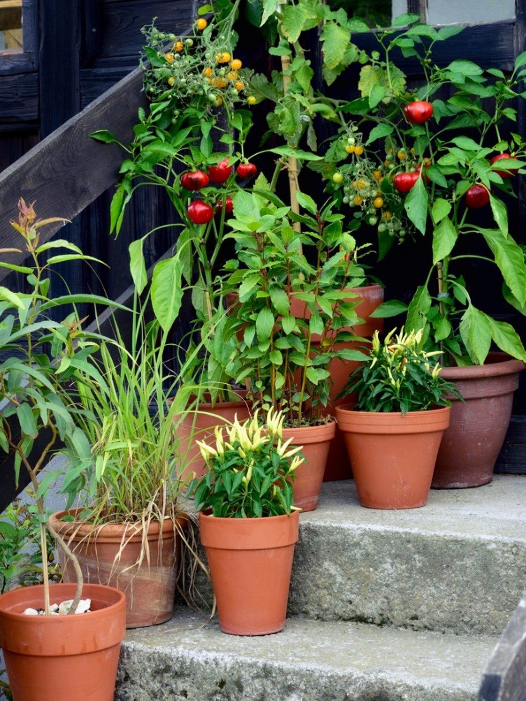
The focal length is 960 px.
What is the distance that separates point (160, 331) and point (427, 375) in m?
1.13

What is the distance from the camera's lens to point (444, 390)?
2.65m

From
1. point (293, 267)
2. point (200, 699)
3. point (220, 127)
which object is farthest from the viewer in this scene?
point (220, 127)

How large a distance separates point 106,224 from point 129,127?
0.83 meters

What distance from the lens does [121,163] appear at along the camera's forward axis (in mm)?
2623

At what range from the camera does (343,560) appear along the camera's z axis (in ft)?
7.54

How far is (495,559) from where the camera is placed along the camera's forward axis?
7.17 feet

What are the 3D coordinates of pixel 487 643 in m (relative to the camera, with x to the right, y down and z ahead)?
(0.50, 0.65, 2.14)

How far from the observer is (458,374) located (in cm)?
267

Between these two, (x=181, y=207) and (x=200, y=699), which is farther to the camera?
(x=181, y=207)

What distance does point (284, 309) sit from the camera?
2.42 m

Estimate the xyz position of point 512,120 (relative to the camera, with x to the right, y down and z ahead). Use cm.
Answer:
(76, -70, 293)

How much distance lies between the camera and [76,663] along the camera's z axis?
1.97 metres

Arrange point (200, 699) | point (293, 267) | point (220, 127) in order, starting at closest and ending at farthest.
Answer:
1. point (200, 699)
2. point (293, 267)
3. point (220, 127)

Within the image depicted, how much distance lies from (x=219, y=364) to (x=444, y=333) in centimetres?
64

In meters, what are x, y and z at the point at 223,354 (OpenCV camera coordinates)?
(-0.11, 0.01, 2.54)

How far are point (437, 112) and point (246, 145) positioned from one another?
26.8 inches

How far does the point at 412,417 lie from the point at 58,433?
890 millimetres

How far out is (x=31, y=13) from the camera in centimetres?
347

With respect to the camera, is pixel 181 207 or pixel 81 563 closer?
pixel 81 563

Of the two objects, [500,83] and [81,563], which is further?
[500,83]

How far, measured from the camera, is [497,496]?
2645 millimetres

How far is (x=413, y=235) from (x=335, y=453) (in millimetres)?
777
